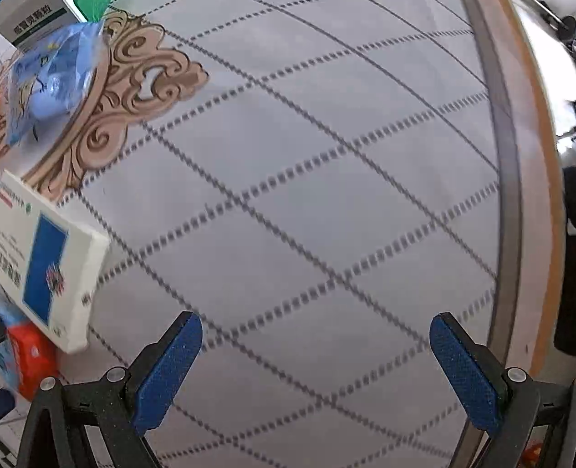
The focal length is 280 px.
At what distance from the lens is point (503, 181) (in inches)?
5.94

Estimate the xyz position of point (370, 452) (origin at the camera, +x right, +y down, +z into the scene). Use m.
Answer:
(0.051, 0.146, 0.140)

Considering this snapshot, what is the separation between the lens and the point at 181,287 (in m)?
0.14

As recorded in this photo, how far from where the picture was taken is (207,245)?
0.15 meters

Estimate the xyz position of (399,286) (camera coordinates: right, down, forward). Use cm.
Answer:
(6.2, 2.9, 14.6)

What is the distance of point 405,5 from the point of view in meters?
0.16

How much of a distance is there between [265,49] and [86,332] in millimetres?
218

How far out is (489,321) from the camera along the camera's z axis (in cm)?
14.5

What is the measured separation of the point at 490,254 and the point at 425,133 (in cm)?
8.9

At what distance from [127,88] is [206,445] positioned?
0.798ft

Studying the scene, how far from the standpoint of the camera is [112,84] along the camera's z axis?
0.15 m

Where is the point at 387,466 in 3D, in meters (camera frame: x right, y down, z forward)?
(0.066, 0.166, 0.139)

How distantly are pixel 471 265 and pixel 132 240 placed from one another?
0.674 feet

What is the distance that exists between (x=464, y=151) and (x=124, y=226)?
0.712ft

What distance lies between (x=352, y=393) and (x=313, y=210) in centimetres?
10.8

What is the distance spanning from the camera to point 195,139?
150 mm

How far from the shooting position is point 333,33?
0.512 feet

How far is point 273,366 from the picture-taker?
0.14 metres
